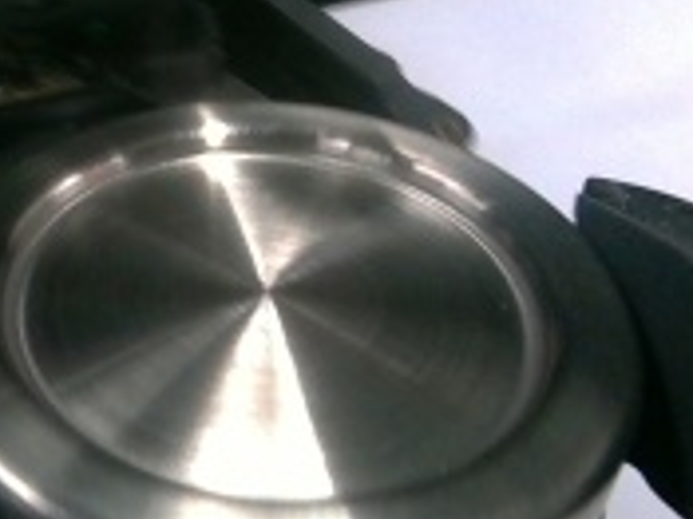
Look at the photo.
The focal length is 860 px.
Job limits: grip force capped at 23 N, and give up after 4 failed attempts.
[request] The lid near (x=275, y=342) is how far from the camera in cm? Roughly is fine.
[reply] about 8cm
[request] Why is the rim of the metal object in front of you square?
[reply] The rim isn't square; it is round.
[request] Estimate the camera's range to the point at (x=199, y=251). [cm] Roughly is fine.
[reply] about 8cm
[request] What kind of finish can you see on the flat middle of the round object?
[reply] It has a finely brushed finish with faint circular lines.
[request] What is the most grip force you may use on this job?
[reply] 23 N
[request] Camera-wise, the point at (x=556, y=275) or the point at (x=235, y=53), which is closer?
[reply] the point at (x=556, y=275)
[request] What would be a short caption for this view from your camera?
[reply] Shiny round metal object up close
